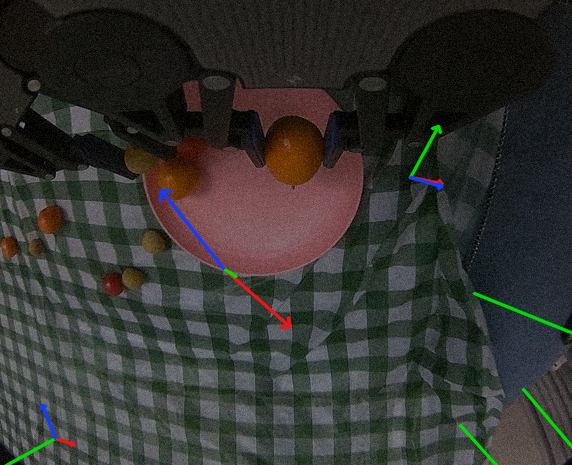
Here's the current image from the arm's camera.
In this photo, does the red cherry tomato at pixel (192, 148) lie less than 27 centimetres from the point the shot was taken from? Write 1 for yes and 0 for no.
1

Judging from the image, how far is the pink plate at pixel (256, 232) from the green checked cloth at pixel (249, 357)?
Approximately 21.9 centimetres.

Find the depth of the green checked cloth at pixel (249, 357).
Looks like 36.3 centimetres.

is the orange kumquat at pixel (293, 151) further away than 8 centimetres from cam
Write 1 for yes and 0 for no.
1

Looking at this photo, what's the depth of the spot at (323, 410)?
The spot at (323, 410) sits about 34.1 centimetres away.

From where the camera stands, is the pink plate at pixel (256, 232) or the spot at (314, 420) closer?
That's the pink plate at pixel (256, 232).

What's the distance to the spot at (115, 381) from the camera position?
The spot at (115, 381) sits about 33.8 centimetres away.

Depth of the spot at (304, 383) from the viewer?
About 36.4 centimetres from the camera.

